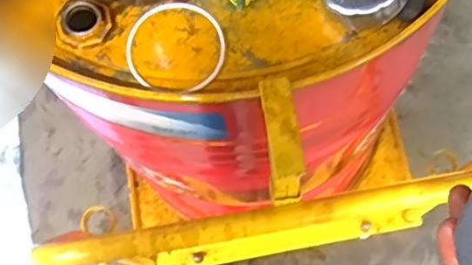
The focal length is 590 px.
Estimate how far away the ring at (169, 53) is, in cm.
51.7
